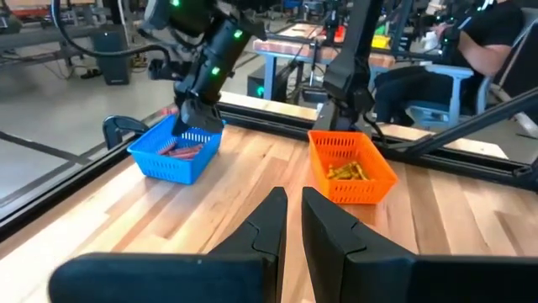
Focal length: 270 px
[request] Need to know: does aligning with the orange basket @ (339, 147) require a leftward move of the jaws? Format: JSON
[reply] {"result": false}
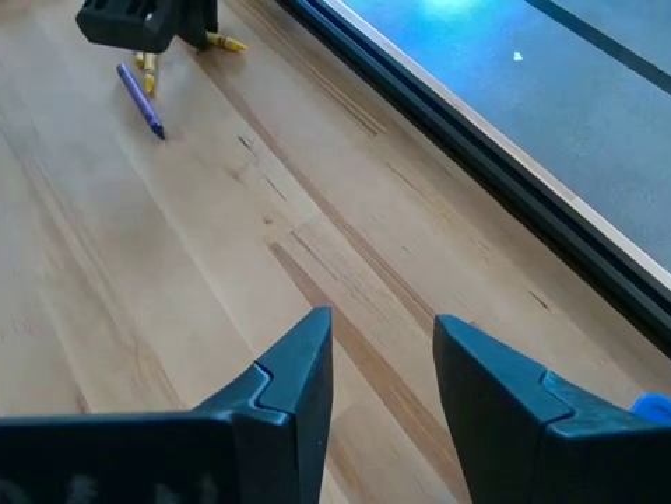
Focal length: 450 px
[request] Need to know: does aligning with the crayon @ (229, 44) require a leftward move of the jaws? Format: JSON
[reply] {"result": true}
